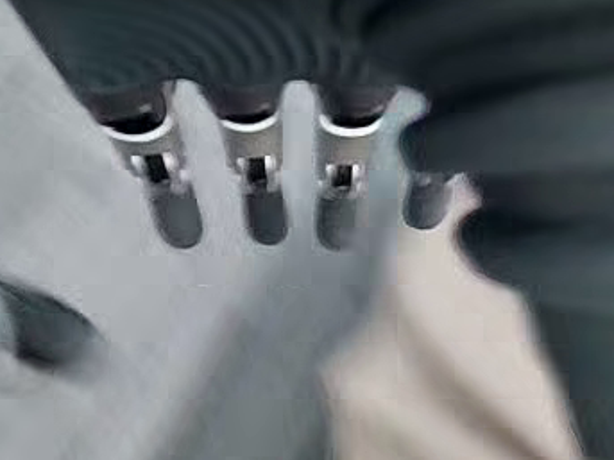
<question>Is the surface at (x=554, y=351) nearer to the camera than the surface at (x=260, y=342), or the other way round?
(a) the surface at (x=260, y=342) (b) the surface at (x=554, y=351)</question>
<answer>b</answer>
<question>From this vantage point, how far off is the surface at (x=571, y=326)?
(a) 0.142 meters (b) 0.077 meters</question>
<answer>b</answer>
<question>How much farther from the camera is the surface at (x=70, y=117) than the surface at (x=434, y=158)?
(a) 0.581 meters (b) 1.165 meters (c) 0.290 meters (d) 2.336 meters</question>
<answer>a</answer>
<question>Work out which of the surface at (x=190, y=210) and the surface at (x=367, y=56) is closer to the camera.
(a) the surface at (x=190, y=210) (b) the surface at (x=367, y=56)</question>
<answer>b</answer>
